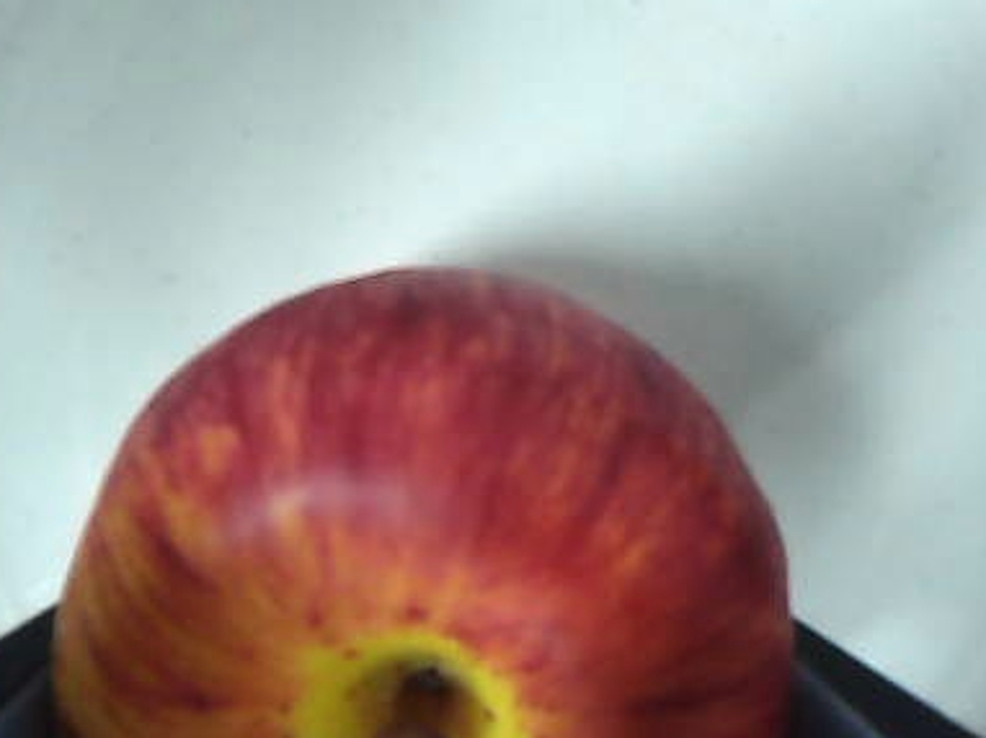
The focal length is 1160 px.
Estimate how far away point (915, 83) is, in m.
0.149
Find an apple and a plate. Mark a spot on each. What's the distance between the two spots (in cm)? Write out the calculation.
Apple: pixel (427, 623), depth ≈ 8.8 cm
Plate: pixel (840, 76), depth ≈ 15.0 cm
Offset in the image plane ≈ 7.8 cm
Depth offset = 15.0 - 8.8 = 6.2 cm
Total distance = √(offset in the image plane² + depth offset²) = √(7.8² + 6.2²) = 10.0 cm
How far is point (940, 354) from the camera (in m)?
0.149
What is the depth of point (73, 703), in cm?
9.8
